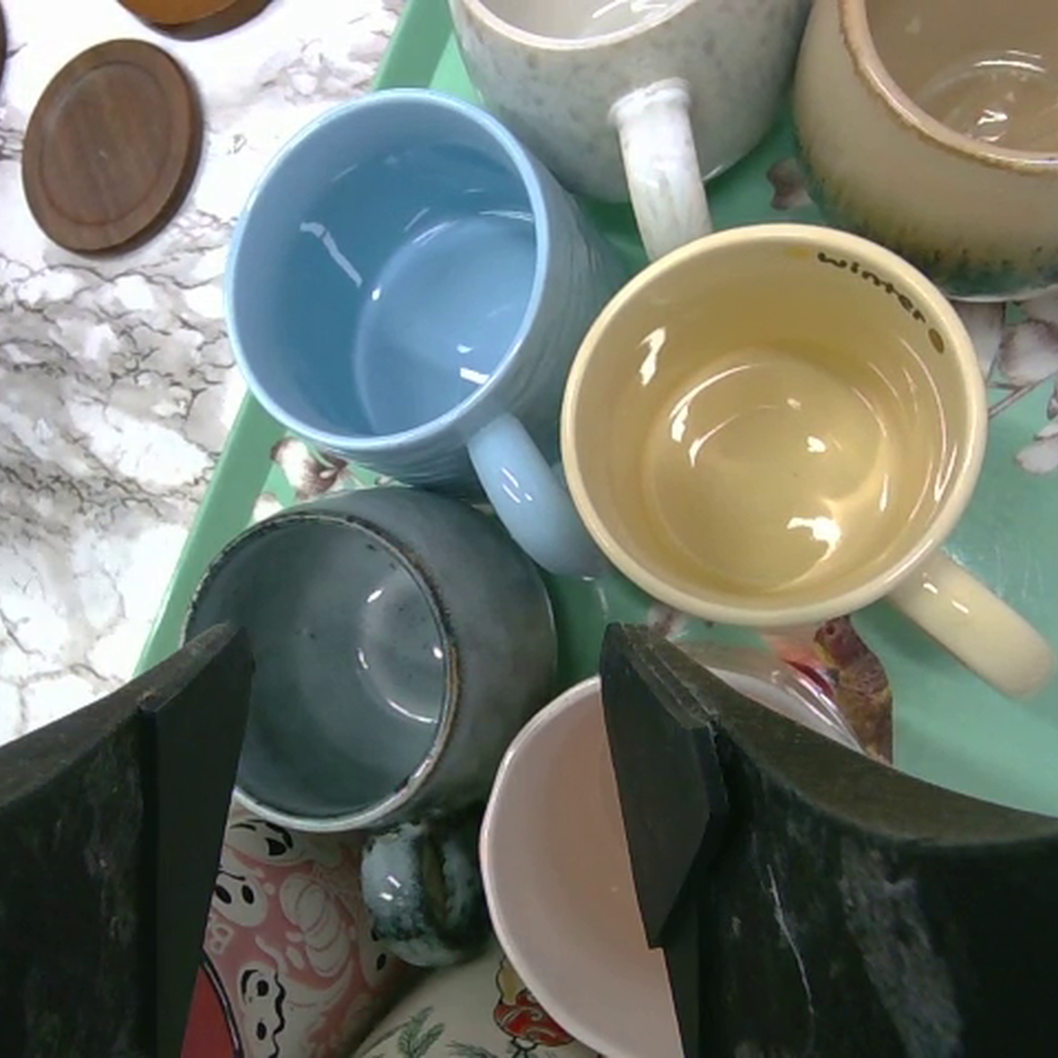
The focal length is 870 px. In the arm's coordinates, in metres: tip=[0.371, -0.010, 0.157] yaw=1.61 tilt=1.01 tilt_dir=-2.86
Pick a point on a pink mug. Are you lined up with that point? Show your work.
Pink mug: pixel (567, 918)
Spot straight below the gripper: (563, 624)
Offset right in the picture ≈ 0.008 m
Offset up in the picture ≈ -0.067 m
Picture right, in the arm's axes = (cos(yaw), sin(yaw)) = (cos(1.61), sin(1.61)) = (-0.039, 0.999)
Picture up, in the arm's axes = (-sin(yaw), cos(yaw)) = (-0.999, -0.039)
Move = offset right × picture right + offset up × picture up = 0.008 × (-0.039, 0.999) + (-0.067) × (-0.999, -0.039) = (0.067, 0.011) m
Target = tip + move = (0.371, -0.010) + (0.067, 0.011) = (0.438, 0.001) m
Length of the move = √(0.067² + 0.011²) = 0.068 m
Lined up (within 0.02 m)? 0.068 ≥ 0.02, so no
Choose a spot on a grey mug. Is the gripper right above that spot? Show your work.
Grey mug: pixel (340, 660)
Spot straight below the gripper: (563, 624)
Offset right in the picture ≈ -0.082 m
Offset up in the picture ≈ -0.012 m
Picture right, in the arm's axes = (cos(yaw), sin(yaw)) = (cos(1.61), sin(1.61)) = (-0.039, 0.999)
Picture up, in the arm's axes = (-sin(yaw), cos(yaw)) = (-0.999, -0.039)
Move = offset right × picture right + offset up × picture up = -0.082 × (-0.039, 0.999) + (-0.012) × (-0.999, -0.039) = (0.015, -0.081) m
Target = tip + move = (0.371, -0.010) + (0.015, -0.081) = (0.386, -0.091) m
Length of the move = √(0.015² + (-0.081)²) = 0.082 m
Lined up (within 0.02 m)? 0.082 ≥ 0.02, so no
